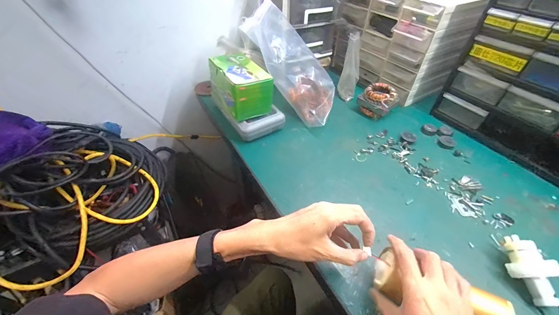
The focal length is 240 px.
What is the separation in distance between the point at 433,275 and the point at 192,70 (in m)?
0.920

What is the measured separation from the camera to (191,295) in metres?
1.034

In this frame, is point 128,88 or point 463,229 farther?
point 128,88

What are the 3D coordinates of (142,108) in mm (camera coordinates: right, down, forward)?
(-493, -177, 863)

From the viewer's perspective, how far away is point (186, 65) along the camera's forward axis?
875mm

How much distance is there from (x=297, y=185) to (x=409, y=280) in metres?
0.275

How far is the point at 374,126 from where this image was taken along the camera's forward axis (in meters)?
0.667

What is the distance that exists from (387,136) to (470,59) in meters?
0.253

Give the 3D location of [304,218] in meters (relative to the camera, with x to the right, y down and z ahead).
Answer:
(0.034, 0.081, 0.319)

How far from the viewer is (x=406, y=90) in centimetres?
69.5

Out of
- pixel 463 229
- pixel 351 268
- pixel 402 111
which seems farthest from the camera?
pixel 402 111

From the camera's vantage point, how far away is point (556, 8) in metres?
0.429

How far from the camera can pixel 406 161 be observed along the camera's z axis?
0.567 metres

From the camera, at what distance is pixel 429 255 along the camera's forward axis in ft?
1.051

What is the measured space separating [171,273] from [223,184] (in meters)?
0.825

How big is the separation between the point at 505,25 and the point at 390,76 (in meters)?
0.280

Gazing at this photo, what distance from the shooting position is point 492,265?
400 millimetres

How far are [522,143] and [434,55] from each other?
0.972 feet

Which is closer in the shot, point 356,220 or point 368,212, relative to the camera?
point 356,220

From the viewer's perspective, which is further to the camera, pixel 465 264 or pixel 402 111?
pixel 402 111

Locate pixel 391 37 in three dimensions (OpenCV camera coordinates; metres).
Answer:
(0.317, -0.340, 0.681)

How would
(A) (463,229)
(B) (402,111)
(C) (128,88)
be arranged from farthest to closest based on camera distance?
(C) (128,88)
(B) (402,111)
(A) (463,229)

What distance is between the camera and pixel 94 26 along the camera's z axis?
63.7 centimetres
